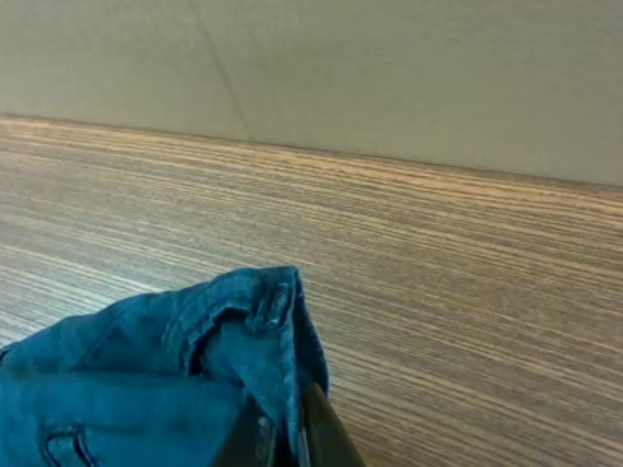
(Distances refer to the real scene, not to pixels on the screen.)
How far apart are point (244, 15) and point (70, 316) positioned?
163 millimetres

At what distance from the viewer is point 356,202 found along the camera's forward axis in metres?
0.24

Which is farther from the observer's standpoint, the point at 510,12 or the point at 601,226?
the point at 601,226

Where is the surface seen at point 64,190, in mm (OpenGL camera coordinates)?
(-153, 27, -298)

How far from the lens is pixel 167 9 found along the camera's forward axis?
0.21 metres

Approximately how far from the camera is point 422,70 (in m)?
0.19

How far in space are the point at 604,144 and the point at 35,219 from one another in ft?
0.98

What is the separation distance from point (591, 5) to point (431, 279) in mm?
116

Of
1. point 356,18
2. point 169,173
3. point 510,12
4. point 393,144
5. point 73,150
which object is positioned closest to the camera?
point 510,12

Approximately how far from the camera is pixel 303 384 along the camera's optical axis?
0.09 meters

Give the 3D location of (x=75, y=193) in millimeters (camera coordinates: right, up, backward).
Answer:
(-145, 25, -296)

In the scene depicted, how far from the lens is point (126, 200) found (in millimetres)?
282

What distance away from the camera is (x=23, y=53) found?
276mm

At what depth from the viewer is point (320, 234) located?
0.24 meters

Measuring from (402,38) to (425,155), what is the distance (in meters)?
0.07

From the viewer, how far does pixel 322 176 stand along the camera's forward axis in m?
0.26

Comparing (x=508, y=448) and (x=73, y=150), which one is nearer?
(x=508, y=448)

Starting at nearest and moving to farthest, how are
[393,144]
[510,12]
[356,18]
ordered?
1. [510,12]
2. [356,18]
3. [393,144]

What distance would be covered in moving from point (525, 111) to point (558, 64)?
0.03 metres

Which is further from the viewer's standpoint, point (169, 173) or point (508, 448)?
point (169, 173)

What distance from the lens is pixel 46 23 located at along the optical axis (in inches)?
9.62

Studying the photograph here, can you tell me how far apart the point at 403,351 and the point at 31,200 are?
0.24 meters

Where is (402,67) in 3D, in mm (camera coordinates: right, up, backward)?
(36, 66, -196)
